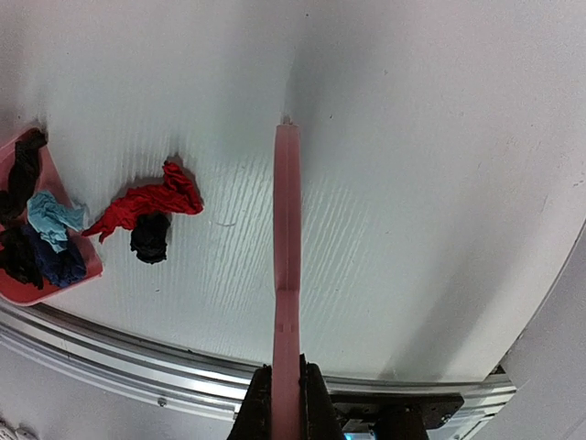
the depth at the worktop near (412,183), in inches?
About 9.0 inches.

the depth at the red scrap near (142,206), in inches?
About 8.6 inches.

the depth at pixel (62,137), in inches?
About 8.0 inches.

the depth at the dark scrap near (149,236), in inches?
About 8.5 inches.

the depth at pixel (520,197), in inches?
About 9.3 inches.

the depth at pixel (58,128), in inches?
About 7.9 inches.

